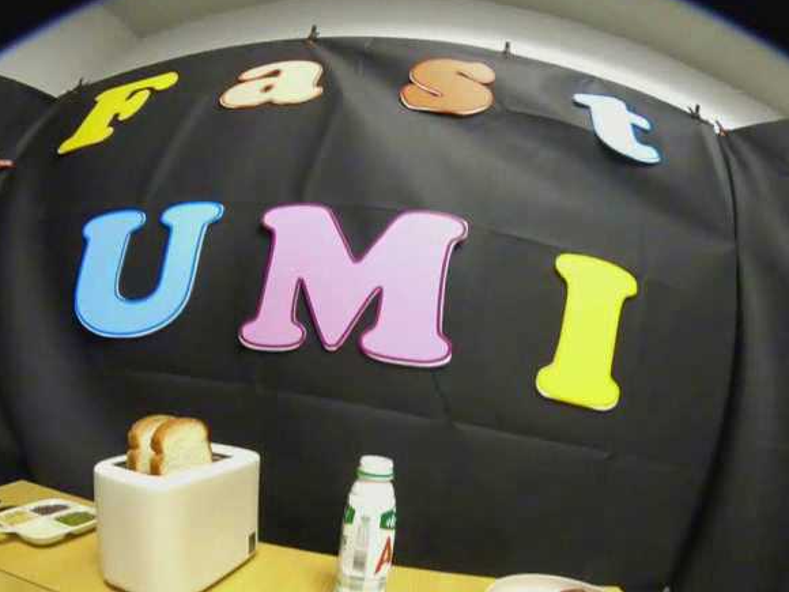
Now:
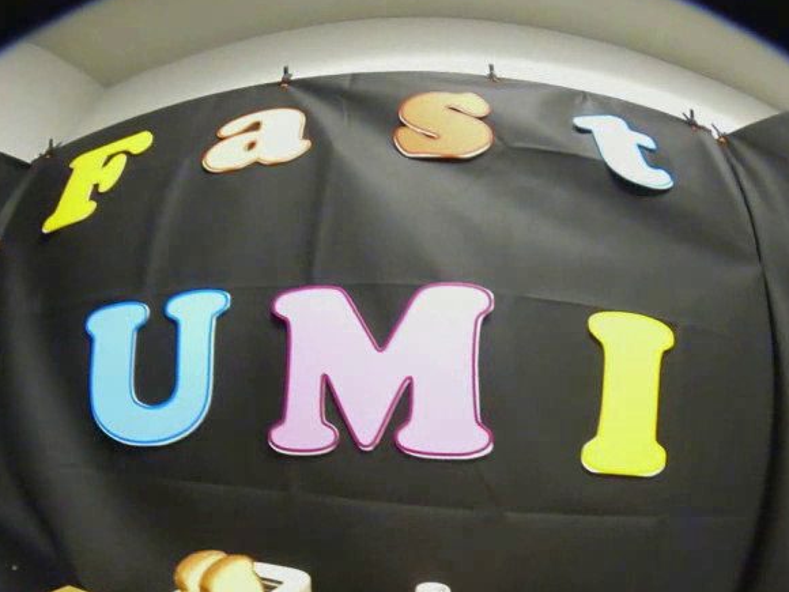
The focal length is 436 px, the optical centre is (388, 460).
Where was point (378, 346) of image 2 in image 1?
[355, 258]
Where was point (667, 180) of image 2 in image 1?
[654, 155]
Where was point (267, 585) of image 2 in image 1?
[216, 456]
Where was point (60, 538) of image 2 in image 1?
[21, 430]
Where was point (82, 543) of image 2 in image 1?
[42, 434]
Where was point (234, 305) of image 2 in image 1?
[226, 216]
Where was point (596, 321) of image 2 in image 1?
[563, 261]
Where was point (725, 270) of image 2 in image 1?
[699, 239]
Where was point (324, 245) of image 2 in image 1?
[318, 172]
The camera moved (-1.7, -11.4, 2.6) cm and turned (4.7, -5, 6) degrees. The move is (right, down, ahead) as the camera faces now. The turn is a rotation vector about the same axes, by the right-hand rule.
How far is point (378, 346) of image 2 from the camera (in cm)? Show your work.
Match in image 1: (355, 258)
Lens distortion: too large to triangulate
Depth by eye ~ 64.6 cm
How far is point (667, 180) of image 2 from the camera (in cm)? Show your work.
Match in image 1: (654, 155)
Lens distortion: too large to triangulate
Depth by eye ~ 57.6 cm
